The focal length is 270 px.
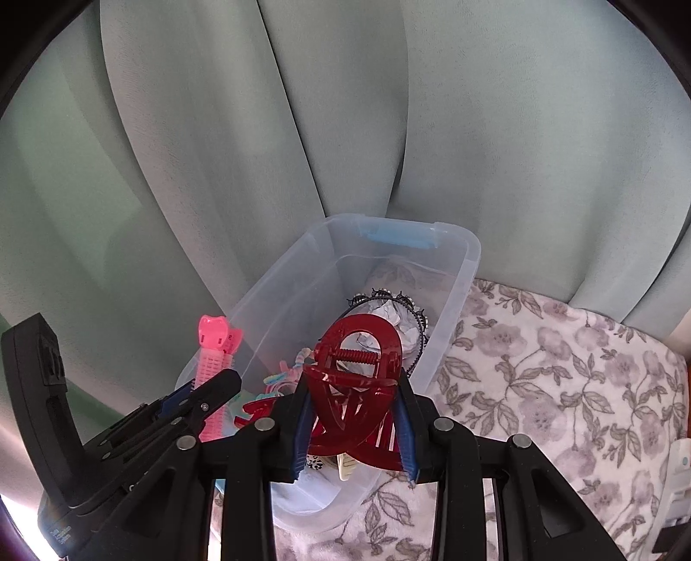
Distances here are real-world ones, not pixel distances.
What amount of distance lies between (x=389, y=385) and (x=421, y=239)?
223 mm

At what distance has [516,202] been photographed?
24.1 cm

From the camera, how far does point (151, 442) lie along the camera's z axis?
0.08 m

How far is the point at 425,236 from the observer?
0.922 ft

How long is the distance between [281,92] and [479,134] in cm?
21.0

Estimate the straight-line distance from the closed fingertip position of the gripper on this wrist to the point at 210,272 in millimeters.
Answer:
204

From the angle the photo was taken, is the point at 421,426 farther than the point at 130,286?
No

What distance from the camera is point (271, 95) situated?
0.20m

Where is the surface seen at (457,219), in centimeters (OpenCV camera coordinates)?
(13.7, -10.9, 30.8)

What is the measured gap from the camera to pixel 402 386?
0.10m

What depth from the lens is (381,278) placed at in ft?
1.24

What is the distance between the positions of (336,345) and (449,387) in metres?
0.25

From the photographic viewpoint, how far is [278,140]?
0.784 ft

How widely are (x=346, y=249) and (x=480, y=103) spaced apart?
0.25m

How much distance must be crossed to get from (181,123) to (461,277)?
292mm

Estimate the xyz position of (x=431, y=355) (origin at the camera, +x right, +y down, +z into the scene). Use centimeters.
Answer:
(5.6, 3.5, 17.3)

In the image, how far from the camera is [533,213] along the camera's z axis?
24.0 centimetres

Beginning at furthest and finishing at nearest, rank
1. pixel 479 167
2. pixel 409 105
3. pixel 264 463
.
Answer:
1. pixel 479 167
2. pixel 409 105
3. pixel 264 463

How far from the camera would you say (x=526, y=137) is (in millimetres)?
172

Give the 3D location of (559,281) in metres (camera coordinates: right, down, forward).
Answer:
(0.304, -0.033, 0.296)

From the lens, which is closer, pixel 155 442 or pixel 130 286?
pixel 155 442

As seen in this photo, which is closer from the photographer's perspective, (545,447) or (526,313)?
(545,447)

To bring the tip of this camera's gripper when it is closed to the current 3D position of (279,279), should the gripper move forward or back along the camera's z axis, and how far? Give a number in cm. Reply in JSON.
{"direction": "forward", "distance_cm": 16.9}

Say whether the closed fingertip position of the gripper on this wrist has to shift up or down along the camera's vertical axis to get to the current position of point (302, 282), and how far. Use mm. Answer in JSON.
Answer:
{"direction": "up", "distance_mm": 64}

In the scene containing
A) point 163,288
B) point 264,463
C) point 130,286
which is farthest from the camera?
point 163,288

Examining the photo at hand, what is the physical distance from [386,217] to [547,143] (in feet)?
0.82

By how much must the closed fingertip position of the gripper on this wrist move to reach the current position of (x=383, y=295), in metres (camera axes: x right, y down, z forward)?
(0.043, -0.047, 0.222)
